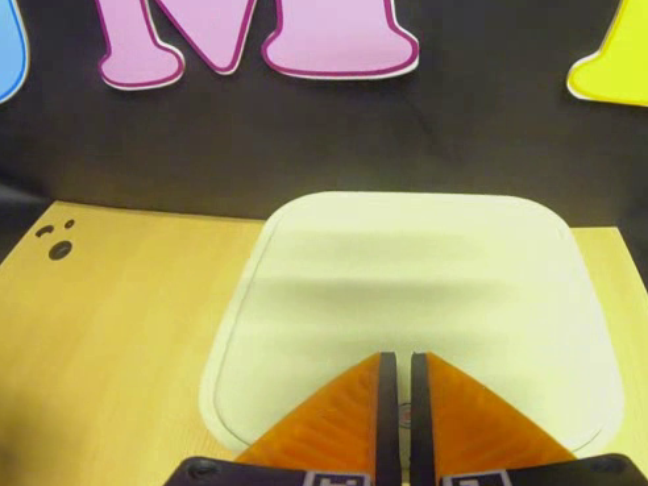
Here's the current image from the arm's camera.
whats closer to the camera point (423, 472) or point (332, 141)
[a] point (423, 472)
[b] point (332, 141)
a
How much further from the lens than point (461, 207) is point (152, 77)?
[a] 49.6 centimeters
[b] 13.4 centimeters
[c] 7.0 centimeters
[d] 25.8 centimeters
b
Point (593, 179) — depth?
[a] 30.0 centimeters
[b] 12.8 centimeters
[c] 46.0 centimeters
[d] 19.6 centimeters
c
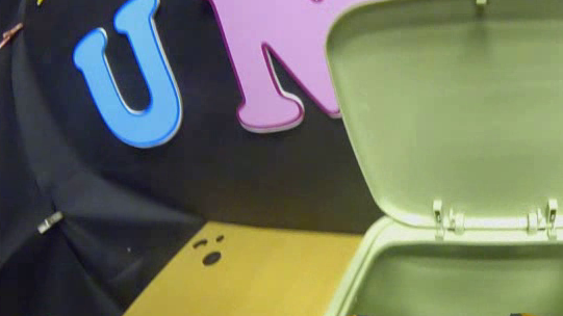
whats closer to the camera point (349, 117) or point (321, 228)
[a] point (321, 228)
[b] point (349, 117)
b
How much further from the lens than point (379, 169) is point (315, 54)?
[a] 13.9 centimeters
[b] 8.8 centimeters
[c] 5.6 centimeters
a
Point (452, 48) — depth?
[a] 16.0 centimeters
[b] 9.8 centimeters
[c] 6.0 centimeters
a
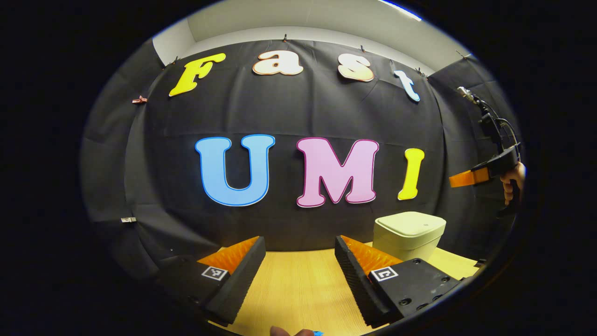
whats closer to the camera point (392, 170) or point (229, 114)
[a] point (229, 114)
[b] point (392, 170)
a
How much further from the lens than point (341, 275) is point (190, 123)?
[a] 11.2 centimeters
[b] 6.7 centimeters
b
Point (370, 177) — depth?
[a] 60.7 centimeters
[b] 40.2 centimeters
a
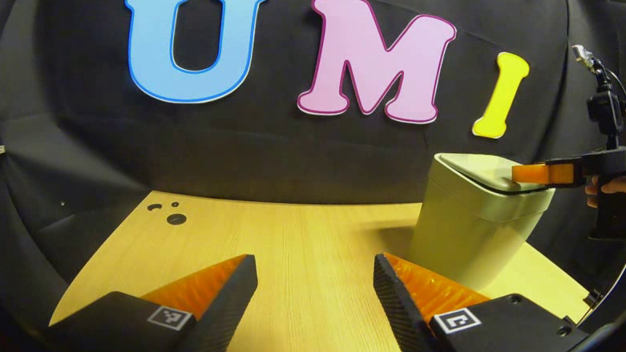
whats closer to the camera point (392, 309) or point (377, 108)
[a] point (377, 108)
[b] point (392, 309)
b
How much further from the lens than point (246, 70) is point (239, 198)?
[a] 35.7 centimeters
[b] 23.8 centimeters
b
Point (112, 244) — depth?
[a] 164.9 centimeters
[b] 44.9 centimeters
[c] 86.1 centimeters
b
